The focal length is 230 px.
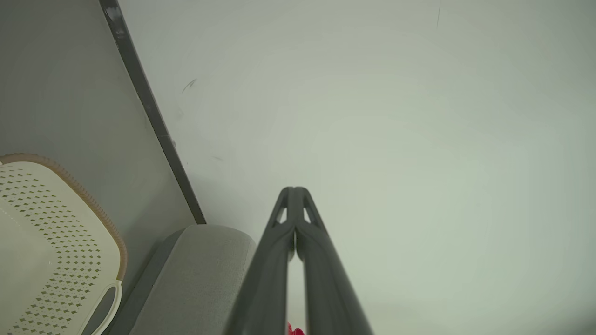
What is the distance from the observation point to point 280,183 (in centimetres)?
88.0

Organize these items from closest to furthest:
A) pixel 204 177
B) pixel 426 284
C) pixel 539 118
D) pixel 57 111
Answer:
pixel 57 111
pixel 539 118
pixel 204 177
pixel 426 284

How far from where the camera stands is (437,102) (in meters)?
0.658

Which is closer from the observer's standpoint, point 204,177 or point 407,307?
point 204,177

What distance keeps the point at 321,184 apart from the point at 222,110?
17.32 inches

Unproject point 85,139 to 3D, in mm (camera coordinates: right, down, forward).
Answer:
(-551, -99, 563)

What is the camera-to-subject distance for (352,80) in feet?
2.279

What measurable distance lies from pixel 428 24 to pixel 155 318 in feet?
3.393

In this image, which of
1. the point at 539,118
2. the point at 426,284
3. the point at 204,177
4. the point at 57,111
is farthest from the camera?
the point at 426,284

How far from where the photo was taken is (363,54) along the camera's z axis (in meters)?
0.657

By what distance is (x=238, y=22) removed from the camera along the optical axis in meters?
0.611

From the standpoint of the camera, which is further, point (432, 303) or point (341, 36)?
point (432, 303)

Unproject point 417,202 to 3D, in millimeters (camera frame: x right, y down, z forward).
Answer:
(443, 90, 837)

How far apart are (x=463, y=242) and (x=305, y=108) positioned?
2.788ft

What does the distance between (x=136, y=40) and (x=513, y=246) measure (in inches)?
62.05

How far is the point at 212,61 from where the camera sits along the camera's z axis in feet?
2.168

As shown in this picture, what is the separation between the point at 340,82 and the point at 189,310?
76.6 centimetres

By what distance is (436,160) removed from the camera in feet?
2.433

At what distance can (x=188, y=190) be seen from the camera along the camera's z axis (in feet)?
2.981

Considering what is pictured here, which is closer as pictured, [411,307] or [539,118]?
[539,118]

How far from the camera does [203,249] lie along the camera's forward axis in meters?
0.739

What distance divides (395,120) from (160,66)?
73.1cm

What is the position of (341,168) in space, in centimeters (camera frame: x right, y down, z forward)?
(16.0, -3.6, 83.9)
